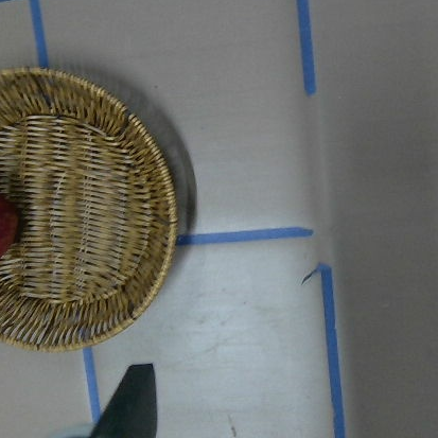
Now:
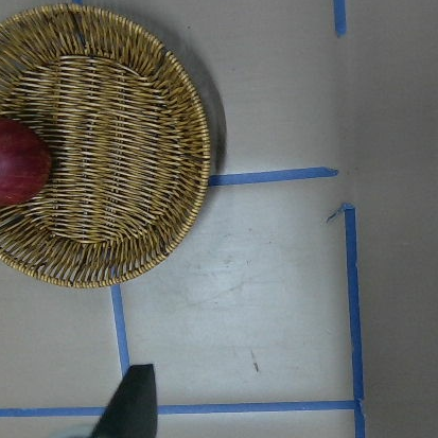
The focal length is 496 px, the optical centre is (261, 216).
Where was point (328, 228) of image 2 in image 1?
[304, 289]
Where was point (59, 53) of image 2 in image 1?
[25, 113]
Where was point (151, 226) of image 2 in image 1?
[120, 286]
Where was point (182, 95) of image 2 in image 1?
[148, 157]
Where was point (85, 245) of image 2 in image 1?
[54, 305]
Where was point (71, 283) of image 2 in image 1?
[38, 346]
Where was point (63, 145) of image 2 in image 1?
[30, 205]
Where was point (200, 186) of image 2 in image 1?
[168, 248]
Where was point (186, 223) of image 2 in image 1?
[154, 285]
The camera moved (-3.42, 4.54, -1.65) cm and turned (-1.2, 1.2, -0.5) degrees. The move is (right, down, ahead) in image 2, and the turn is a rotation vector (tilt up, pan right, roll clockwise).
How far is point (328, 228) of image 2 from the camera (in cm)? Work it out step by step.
In image 1: (304, 289)
Lens distortion: small
With the camera's turn undone = (304, 289) rotated by (1.2, -1.2, 0.5) degrees = (293, 279)
Disparity in y = 279 − 228 = 51 px
Pixels from centre = 279 − 216 = 63 px
Depth = (focal length × move down − pixels from centre × move ahead) ÷ disparity = (496 × 4.54 − 63 × (-1.65)) ÷ 51 = (2251.84 − (-103.95)) ÷ 51 = 2355.79 ÷ 51 = 46.2 cm
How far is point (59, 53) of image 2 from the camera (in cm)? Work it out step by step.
In image 1: (25, 113)
Lens distortion: small
With the camera's turn undone = (25, 113) rotated by (1.2, -1.2, 0.5) degrees = (12, 99)
Disparity in x = 12 − 59 = -47 px
Pixels from centre = 12 − 261 = -249 px
Depth = (focal length × move right − pixels from centre × move ahead) ÷ disparity = (496 × (-3.42) − (-249) × (-1.65)) ÷ (-47) = (-1696.32 − 410.85) ÷ (-47) = -2107.17 ÷ (-47) = 44.8 cm
